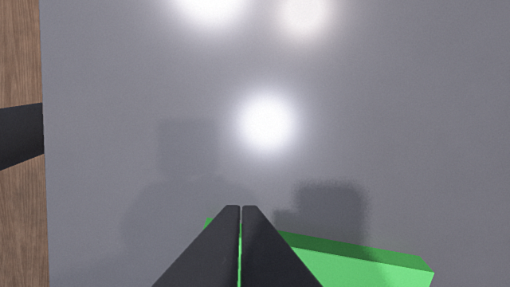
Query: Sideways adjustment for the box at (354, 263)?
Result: 0.096 meters to the right.
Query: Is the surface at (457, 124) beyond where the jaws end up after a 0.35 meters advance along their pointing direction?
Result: No.
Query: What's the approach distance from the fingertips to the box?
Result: 0.118 meters.
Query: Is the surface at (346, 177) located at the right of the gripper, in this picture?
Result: Yes.
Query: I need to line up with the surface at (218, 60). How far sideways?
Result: 0.020 meters to the left.
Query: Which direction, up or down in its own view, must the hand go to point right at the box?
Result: Down.
